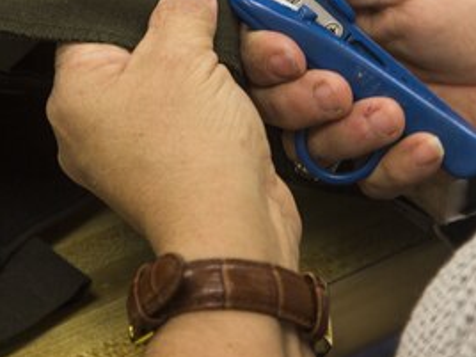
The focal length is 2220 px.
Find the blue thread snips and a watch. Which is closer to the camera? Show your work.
Blue thread snips: pixel (343, 57), depth ≈ 73.2 cm
Watch: pixel (228, 293), depth ≈ 65.3 cm
Compare the depths: 65.3 < 73.2
Closer to the camera: watch
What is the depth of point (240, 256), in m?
0.663
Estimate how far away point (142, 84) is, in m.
0.698
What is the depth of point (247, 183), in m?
0.685
